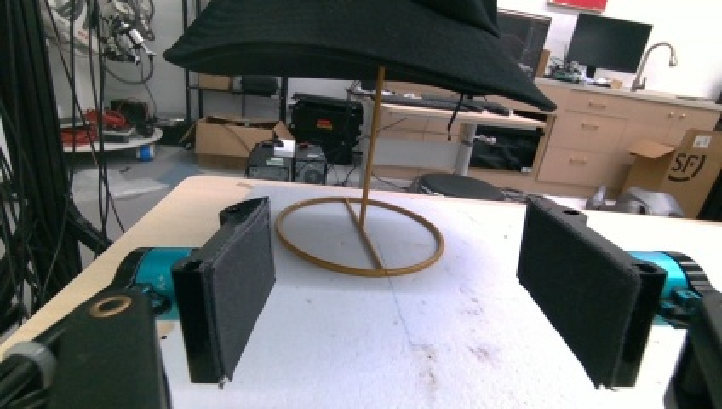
Question: What depth does the camera see the stand at (361, 234) at?
Answer: 35.8 centimetres or so.

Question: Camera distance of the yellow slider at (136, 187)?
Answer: This image doesn't seem to have a yellow slider in it.

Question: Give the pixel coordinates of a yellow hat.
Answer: This photo doesn't show any yellow hat.

